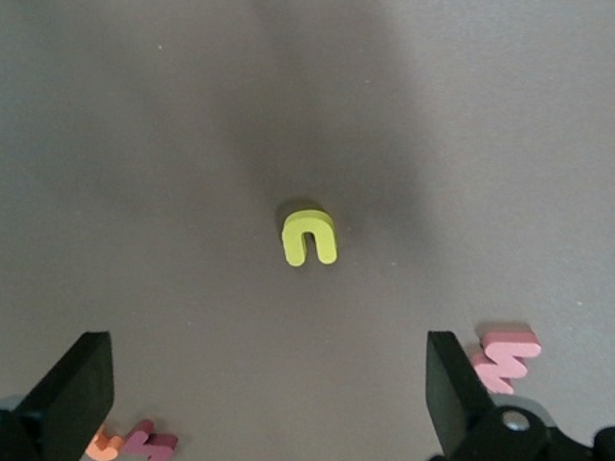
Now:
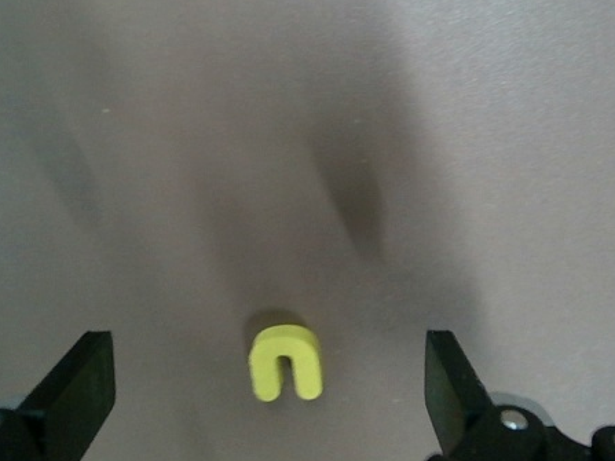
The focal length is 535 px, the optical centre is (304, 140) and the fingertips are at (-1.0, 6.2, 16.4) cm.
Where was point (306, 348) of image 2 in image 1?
[325, 226]
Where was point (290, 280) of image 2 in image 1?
[311, 175]
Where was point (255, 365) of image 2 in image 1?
[285, 239]
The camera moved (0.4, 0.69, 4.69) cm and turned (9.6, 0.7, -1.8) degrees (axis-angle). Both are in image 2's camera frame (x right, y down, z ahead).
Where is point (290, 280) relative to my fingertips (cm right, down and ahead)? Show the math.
Match in image 1: (311, 175)
Lens distortion: small
Without the rotation = (311, 175) rotated by (-9.6, -0.7, 1.8) degrees = (302, 267)
Disparity in y = 267 - 280 = -13 px
Pixels from centre = 267 - 140 = 127 px
Depth = (focal length * move down - pixels from centre * move ahead) / disparity = (535 * 0.69 - 127 * 4.69) / (-13) = (369.15 - 595.63) / (-13) = -226.48 / (-13) = 17.4 cm
Right of the camera = (x - centre x) * depth / focal length = (290 - 304) * 17.4 / 535 = -0.5 cm
Down from the camera = (y - centre y) * depth / focal length = (280 - 140) * 17.4 / 535 = 4.6 cm
From the fingertips = (right, down, depth) - fingertips = (-0.5, 4.6, 17.4) - (-1.0, 6.2, 16.4) = (0.5, -1.6, 1.0) cm
Would the fingertips close on that exact spot? maybe
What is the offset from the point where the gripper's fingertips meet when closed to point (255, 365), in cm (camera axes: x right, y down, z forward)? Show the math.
Match in image 1: (285, 239)
Lens distortion: small
Without the rotation = (285, 239) rotated by (-9.6, -0.7, 1.8) degrees = (273, 335)
Disparity in y = 335 - 365 = -30 px
Pixels from centre = 335 - 140 = 195 px
Depth = (focal length * move down - pixels from centre * move ahead) / disparity = (535 * 0.69 - 195 * 4.69) / (-30) = (369.15 - 914.55) / (-30) = -545.4 / (-30) = 18.2 cm
Right of the camera = (x - centre x) * depth / focal length = (255 - 304) * 18.2 / 535 = -1.7 cm
Down from the camera = (y - centre y) * depth / focal length = (365 - 140) * 18.2 / 535 = 7.7 cm
From the fingertips = (right, down, depth) - fingertips = (-1.7, 7.7, 18.2) - (-1.0, 6.2, 16.4) = (-0.7, 1.5, 1.8) cm
Would the fingertips close on that exact spot? no
